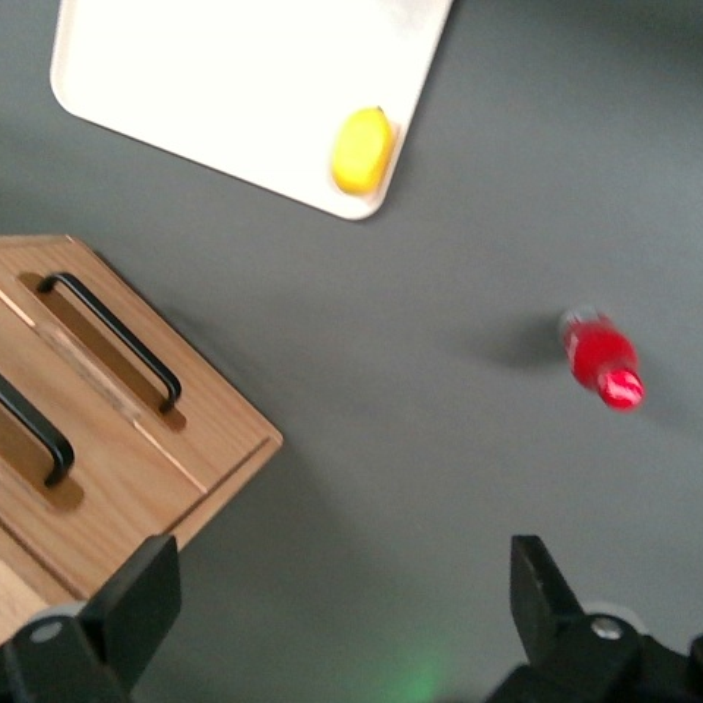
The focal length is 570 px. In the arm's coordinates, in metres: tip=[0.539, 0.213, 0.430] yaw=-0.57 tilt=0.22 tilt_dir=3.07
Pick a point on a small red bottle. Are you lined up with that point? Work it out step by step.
Small red bottle: pixel (602, 363)
Where the gripper would land: (451, 303)
Gap right in the picture ≈ 0.122 m
Gap up in the picture ≈ -0.019 m
Picture right, in the arm's axes = (cos(yaw), sin(yaw)) = (cos(-0.57), sin(-0.57)) = (0.842, -0.540)
Picture up, in the arm's axes = (-sin(yaw), cos(yaw)) = (0.540, 0.842)
Move = gap right × picture right + gap up × picture up = 0.122 × (0.842, -0.540) + (-0.019) × (0.540, 0.842) = (0.092, -0.082) m
Goal = tip + move = (0.539, 0.213) + (0.092, -0.082) = (0.631, 0.131) m
Length of the move = √(0.092² + (-0.082)²) = 0.123 m
Lined up (within 0.02 m)? 0.123 ≥ 0.02, so no
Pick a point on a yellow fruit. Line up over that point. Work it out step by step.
Yellow fruit: pixel (363, 150)
Where the gripper would land: (451, 303)
Gap right in the picture ≈ -0.077 m
Gap up in the picture ≈ 0.149 m
Picture right, in the arm's axes = (cos(yaw), sin(yaw)) = (cos(-0.57), sin(-0.57)) = (0.842, -0.540)
Picture up, in the arm's axes = (-sin(yaw), cos(yaw)) = (0.540, 0.842)
Move = gap right × picture right + gap up × picture up = -0.077 × (0.842, -0.540) + 0.149 × (0.540, 0.842) = (0.016, 0.167) m
Goal = tip + move = (0.539, 0.213) + (0.016, 0.167) = (0.555, 0.380) m
Length of the move = √(0.016² + 0.167²) = 0.168 m
Lined up to begin with (within 0.02 m)? 0.168 ≥ 0.02, so no
